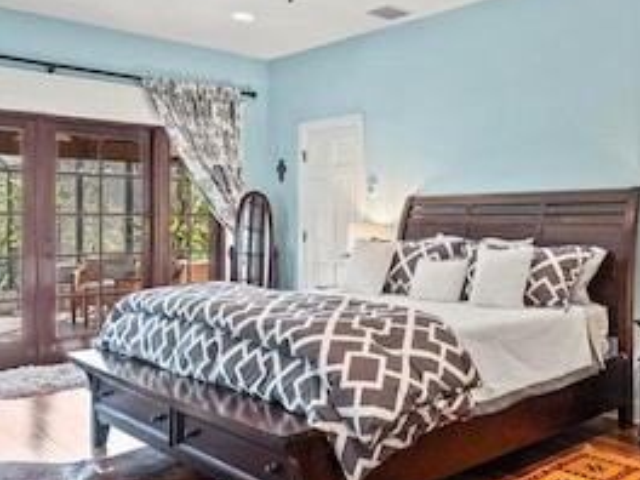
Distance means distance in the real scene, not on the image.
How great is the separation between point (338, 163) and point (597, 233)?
9.40 ft

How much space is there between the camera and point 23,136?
6.17 m

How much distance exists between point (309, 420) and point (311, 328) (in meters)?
0.36

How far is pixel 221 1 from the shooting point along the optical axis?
17.6 ft

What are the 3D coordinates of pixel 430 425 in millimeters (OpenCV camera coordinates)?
(460, 748, 2863)

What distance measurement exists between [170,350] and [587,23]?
3.14 m

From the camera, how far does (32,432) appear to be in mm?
4561

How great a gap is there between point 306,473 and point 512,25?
3.48 meters

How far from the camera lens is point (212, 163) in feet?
22.4

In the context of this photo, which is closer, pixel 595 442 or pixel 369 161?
pixel 595 442

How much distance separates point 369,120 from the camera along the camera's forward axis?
6.08 m

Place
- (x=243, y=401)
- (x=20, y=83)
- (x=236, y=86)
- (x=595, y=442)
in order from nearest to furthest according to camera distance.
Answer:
(x=243, y=401) → (x=595, y=442) → (x=20, y=83) → (x=236, y=86)

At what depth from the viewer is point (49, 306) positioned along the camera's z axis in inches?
250

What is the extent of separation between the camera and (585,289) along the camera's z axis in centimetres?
400

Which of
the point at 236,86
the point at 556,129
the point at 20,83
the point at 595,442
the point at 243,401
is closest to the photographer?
the point at 243,401

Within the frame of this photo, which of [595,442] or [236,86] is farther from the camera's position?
[236,86]

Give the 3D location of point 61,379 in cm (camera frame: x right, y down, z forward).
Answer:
(-184, 102, 581)

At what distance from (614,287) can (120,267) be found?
14.2 feet

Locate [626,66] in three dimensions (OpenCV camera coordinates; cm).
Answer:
(188, -107, 406)

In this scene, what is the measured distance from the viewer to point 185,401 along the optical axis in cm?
319

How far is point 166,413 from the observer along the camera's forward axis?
3.38 meters

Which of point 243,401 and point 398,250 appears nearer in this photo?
point 243,401

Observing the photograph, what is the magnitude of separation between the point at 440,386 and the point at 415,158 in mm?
3046
